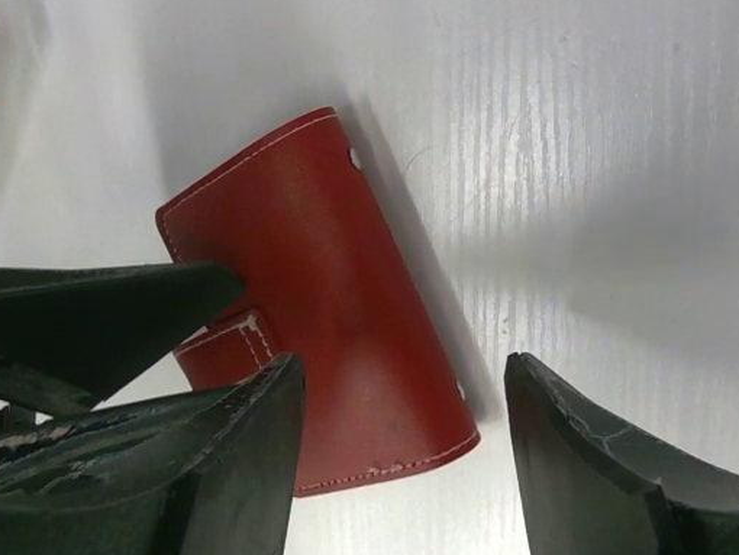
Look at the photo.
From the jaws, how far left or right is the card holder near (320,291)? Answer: Left by 2.4 centimeters.
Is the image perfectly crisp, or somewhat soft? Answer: Somewhat soft.
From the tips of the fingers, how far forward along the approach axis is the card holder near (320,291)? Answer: About 3.1 centimeters.
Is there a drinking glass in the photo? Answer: No, there isn't one.
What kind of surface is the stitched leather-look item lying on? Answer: It is lying on a white, glossy surface with a faint grain.
